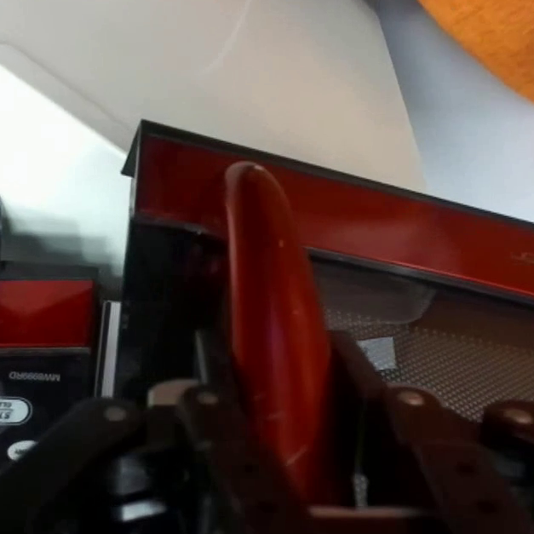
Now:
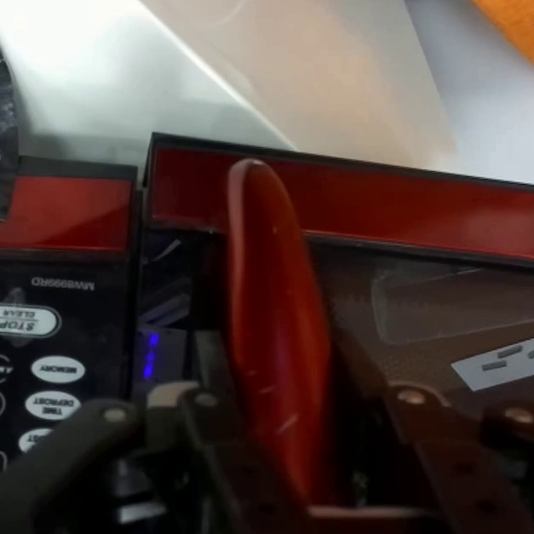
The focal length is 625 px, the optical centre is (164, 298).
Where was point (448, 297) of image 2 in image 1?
hidden
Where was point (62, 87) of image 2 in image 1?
[41, 203]
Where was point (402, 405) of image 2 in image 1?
on the gripper
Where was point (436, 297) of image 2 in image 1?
hidden
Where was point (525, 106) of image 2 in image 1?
[506, 128]
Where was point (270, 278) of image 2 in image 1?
moved
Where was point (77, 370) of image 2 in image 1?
hidden
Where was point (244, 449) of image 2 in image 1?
on the gripper
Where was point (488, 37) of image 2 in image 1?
[470, 61]
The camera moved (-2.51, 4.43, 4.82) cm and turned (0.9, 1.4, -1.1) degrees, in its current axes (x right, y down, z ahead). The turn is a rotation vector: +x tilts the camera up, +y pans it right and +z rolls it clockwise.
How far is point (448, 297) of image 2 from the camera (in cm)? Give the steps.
Same point in image 1: hidden, so can't triangulate
Estimated depth ~ 23.4 cm
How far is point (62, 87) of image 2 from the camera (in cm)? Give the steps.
Same point in image 1: (41, 203)
Lens distortion: small
With the camera's turn undone = (41, 203) rotated by (-0.9, -1.4, 1.1) degrees = (27, 210)
Disparity in y = 210 - 87 = 123 px
Pixels from centre = 210 - 298 = -88 px
Depth = (focal length * move down - pixels from centre * move ahead) / disparity = (625 * 4.43 - (-88) * 4.82) / 123 = (2768.75 - (-424.16)) / 123 = 3192.91 / 123 = 26.0 cm
